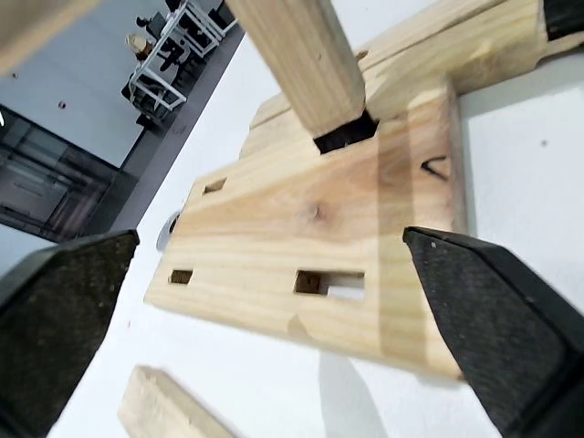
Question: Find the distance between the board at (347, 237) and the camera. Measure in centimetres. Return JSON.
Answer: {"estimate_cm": 13.9}

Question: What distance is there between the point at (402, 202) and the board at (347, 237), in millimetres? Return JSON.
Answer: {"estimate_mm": 31}

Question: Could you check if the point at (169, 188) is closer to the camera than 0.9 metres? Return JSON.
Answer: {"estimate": true}

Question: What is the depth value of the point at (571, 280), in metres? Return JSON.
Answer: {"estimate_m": 0.098}

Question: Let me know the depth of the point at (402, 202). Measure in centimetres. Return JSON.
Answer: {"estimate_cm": 12.7}

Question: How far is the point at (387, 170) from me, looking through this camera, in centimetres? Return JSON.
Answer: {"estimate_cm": 14.0}

